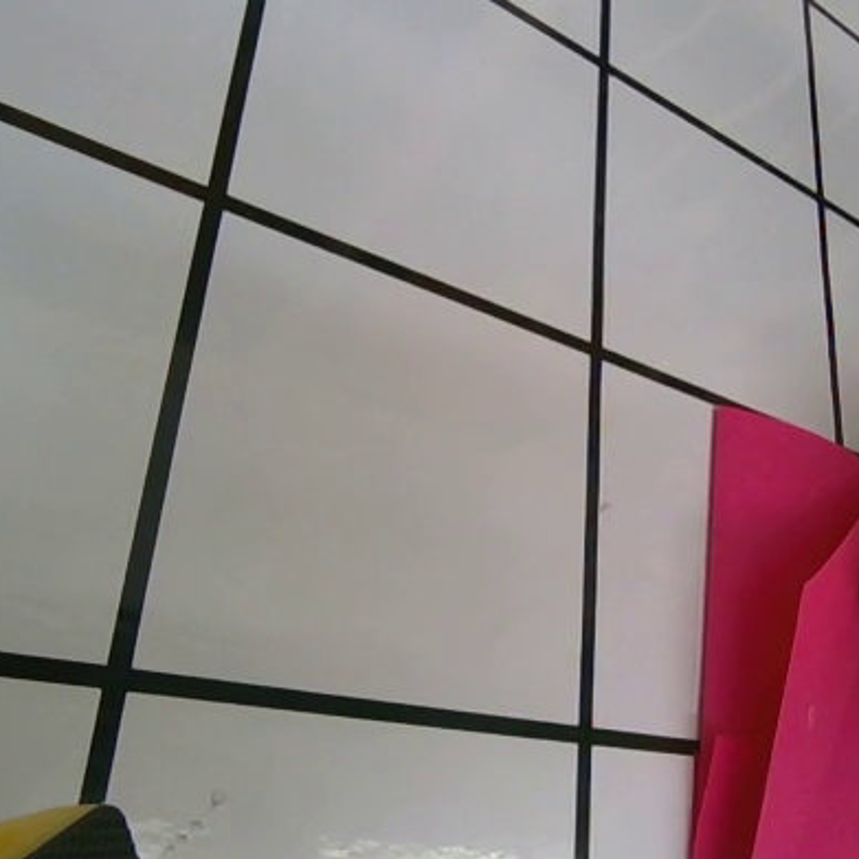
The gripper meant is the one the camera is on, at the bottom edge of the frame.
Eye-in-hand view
What is the depth value of the paper at x=813, y=752?
0.23 m

State whether the paper at x=813, y=752 appears left or right of the gripper.
right

